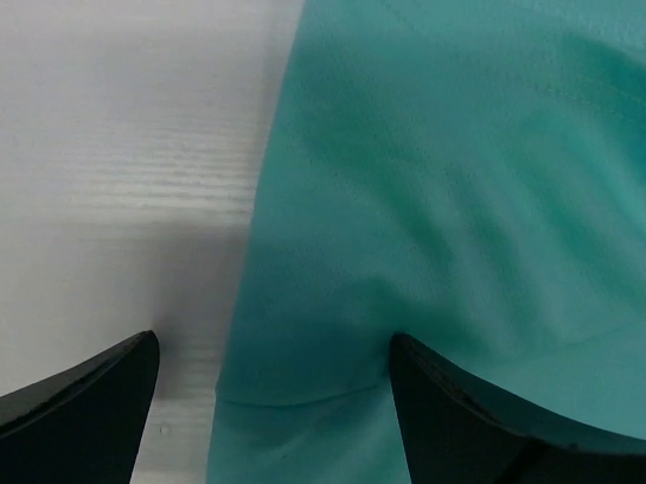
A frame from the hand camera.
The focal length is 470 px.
How much farther forward along the approach axis is the teal cloth @ <465, 186> than the fingertips? A rough figure will do. 3 centimetres
With respect to the gripper, is the teal cloth @ <465, 186> located on the left or on the right? right
